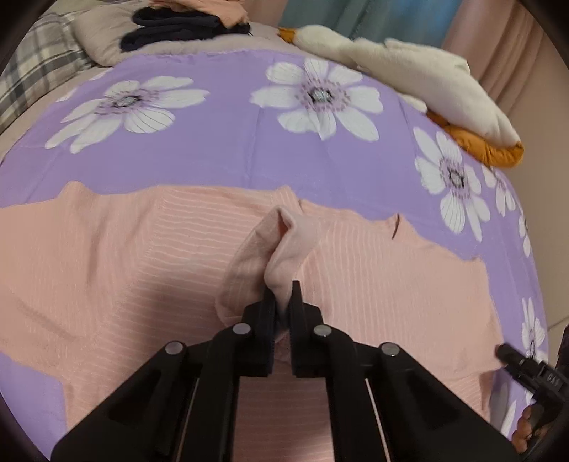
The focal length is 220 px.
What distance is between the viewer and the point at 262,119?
262mm

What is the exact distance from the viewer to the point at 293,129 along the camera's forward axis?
0.863 feet

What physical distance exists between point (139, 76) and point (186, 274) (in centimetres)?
42.9

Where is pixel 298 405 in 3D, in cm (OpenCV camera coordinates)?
(0.7, 9.8, 9.5)

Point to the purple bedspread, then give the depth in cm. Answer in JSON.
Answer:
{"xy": [231, 167], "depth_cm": 19.4}

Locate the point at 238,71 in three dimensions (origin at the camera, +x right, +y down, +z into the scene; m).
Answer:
(-0.088, -0.301, 0.322)

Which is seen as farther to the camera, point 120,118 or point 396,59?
point 396,59

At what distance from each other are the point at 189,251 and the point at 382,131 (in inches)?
13.29

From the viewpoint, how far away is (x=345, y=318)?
0.436 feet

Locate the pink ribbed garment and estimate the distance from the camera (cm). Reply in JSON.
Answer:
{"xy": [142, 256], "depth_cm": 11.7}

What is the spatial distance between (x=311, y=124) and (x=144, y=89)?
0.290 m

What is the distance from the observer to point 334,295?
141mm

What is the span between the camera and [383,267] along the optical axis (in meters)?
0.167

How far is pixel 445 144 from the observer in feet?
1.158

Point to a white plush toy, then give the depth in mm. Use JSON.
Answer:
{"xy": [426, 74], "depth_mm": 332}

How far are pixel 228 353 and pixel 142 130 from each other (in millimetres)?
251

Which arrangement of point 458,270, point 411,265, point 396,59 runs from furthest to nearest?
point 396,59 → point 458,270 → point 411,265

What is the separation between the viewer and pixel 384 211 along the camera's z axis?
222mm

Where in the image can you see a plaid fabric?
(39, 78)

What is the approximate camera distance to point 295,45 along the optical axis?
0.532m

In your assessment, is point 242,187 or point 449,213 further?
point 449,213
